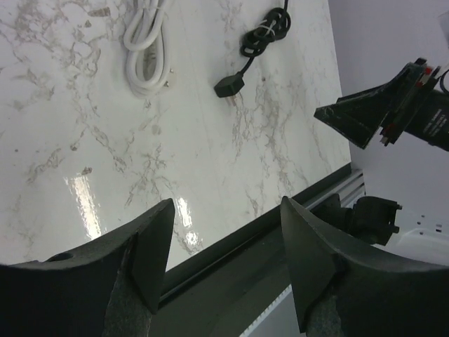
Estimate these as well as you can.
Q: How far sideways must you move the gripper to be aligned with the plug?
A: right: 0.004 metres
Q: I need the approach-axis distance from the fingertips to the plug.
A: 0.249 metres
